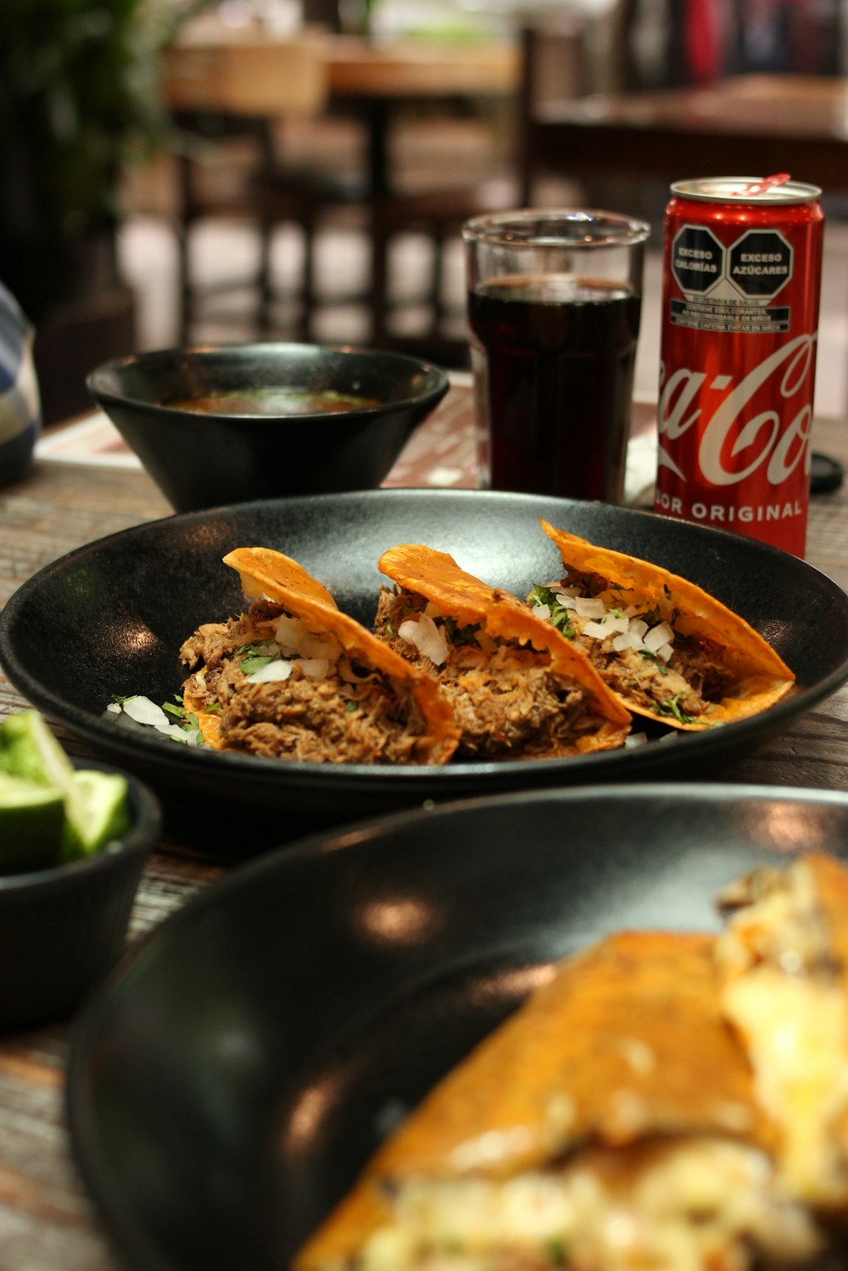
the black bowl of broth at 266,416 z distance from camera ... 83.4 centimeters
depth to the lime wedge at 96,813 ... 58.7 centimeters
the drinking glass camera depth ... 86.6 centimeters
Euclidean the lime wedge at 96,813–the taco shell at 346,632 ... 13.7 centimeters
depth to the taco shell at 346,632 ... 69.4 centimeters
deeper object, the surface at 798,951 vs the coca-cola can at 738,355 ... The coca-cola can at 738,355
far object the surface at 549,685 vs the surface at 412,850 ... The surface at 549,685
distance between the drinking glass at 555,346 and the coca-cola can at 738,355 ... 10.3 centimeters
